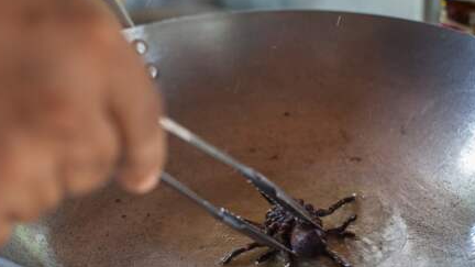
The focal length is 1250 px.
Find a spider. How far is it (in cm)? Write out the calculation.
Position in the image: (301, 238)
Opposite edges: (223, 257), (355, 235)
Apparent span = √((355 − 223)² + (257 − 235)²) = 134 px
True span ≈ 8.0 cm
Depth = focal length × true span / apparent span = 1250 × 8.0 / 134 = 74.6 cm
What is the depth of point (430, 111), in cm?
82.5
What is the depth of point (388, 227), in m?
0.779
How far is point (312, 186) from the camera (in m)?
0.835
